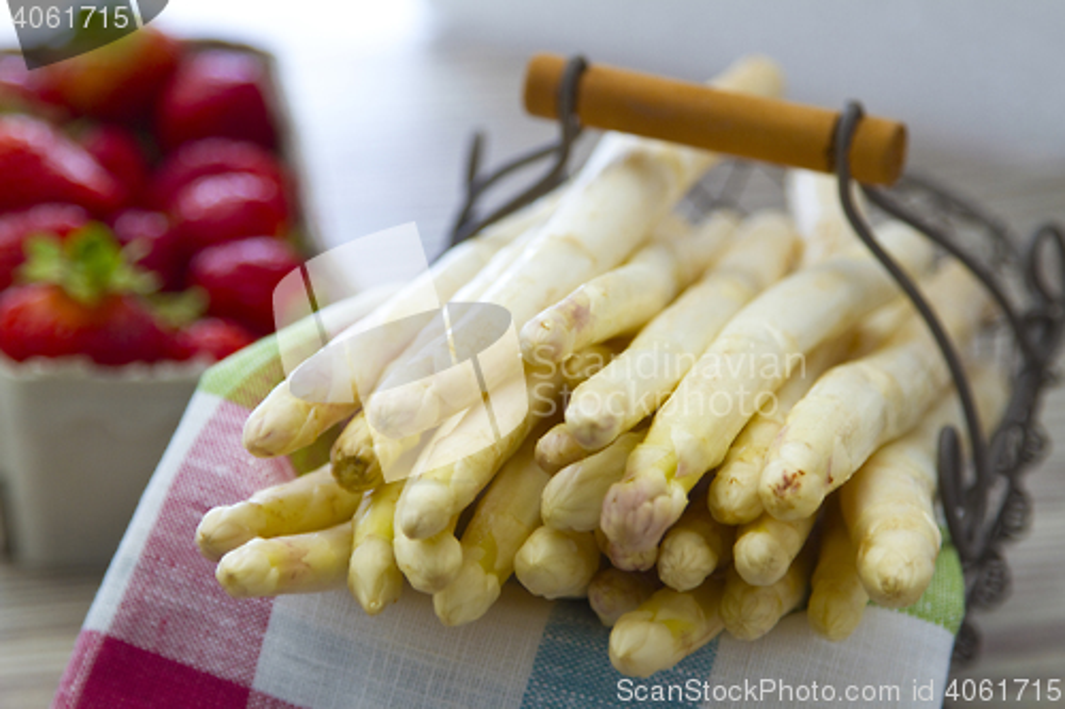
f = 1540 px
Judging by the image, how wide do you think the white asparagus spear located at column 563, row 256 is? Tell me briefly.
Around 0.8 inches, I'd say.
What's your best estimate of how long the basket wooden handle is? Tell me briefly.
close to 4.6 inches
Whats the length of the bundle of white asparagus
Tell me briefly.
About 8.2 inches, I think.
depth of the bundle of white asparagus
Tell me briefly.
The bundle of white asparagus sits about 15.8 inches away.
